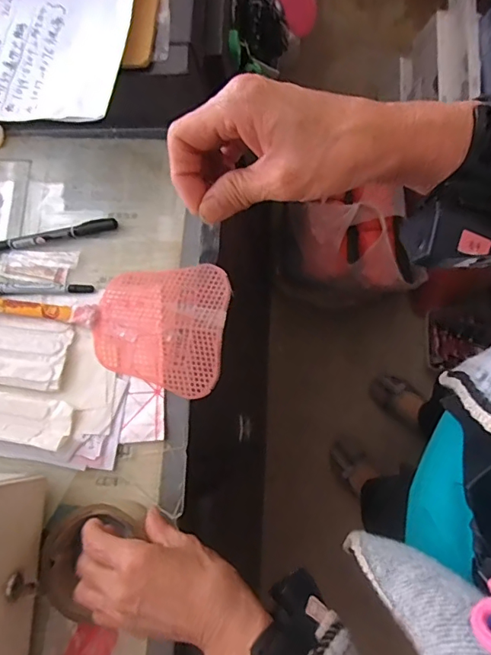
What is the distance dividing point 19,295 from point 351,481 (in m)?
0.876

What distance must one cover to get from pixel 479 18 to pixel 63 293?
38.78 inches

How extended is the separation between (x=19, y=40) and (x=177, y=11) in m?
0.149

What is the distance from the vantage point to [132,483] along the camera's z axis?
0.465 m

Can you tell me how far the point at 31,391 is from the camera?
482mm

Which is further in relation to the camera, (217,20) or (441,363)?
(441,363)

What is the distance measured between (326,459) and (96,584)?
0.907 meters

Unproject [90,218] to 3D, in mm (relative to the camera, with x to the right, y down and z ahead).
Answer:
(-160, -113, 528)

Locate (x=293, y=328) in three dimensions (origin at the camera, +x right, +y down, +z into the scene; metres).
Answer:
(0.128, 0.004, 1.269)

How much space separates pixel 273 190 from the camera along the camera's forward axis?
25.7 centimetres

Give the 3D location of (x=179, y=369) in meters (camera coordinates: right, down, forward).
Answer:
(-0.063, 0.041, 0.478)

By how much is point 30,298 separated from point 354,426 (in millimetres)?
915

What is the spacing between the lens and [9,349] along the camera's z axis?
48.7 centimetres

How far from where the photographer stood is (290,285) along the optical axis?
1114mm

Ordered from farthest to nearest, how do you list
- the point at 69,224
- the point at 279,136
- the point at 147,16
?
the point at 69,224, the point at 147,16, the point at 279,136

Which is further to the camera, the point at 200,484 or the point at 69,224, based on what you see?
the point at 200,484

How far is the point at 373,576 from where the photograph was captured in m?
0.343

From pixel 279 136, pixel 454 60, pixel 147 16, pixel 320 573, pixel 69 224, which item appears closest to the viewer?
pixel 279 136

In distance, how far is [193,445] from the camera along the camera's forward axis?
1169 mm

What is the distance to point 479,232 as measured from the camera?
0.268 m

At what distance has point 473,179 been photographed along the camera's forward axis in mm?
263

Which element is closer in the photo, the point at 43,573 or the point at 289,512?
the point at 43,573

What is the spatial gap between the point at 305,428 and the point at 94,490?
2.709 feet
